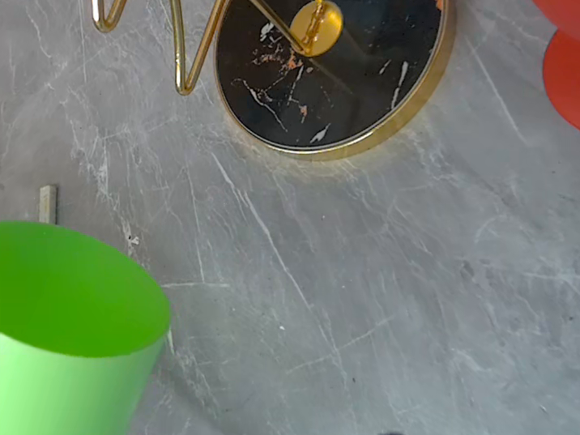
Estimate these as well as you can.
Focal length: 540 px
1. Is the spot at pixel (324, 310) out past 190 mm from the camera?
yes
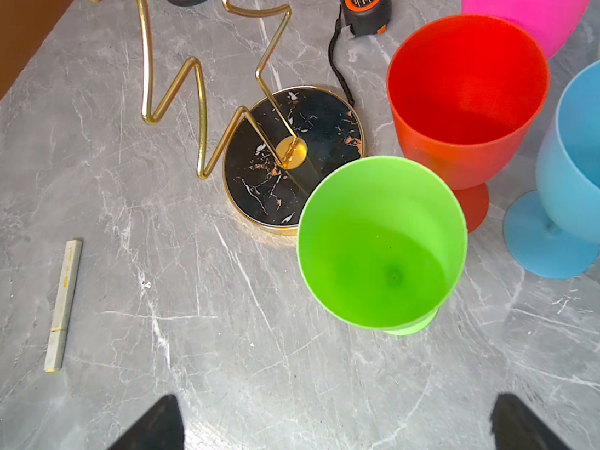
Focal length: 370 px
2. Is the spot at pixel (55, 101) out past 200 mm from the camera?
yes
